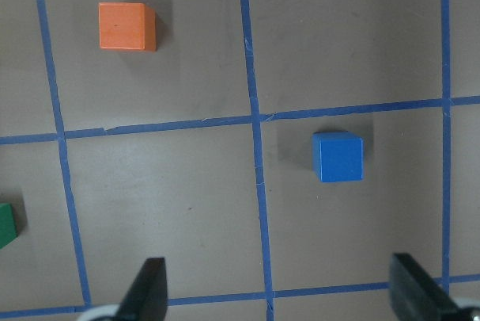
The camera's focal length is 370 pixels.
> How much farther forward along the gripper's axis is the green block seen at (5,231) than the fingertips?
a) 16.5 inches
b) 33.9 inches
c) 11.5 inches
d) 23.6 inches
c
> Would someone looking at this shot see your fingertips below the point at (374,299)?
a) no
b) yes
a
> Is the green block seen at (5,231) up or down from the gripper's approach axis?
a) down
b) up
a
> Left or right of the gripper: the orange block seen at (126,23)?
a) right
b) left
b
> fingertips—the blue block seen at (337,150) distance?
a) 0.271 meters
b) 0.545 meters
a
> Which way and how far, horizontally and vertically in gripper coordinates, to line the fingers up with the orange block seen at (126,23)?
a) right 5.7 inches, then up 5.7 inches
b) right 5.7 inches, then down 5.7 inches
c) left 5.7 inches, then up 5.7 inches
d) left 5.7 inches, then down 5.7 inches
c
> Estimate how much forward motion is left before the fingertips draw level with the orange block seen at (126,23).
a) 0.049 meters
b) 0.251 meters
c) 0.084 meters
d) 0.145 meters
b
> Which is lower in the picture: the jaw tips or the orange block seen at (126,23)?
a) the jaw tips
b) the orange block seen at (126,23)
a
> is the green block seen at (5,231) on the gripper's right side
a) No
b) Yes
a
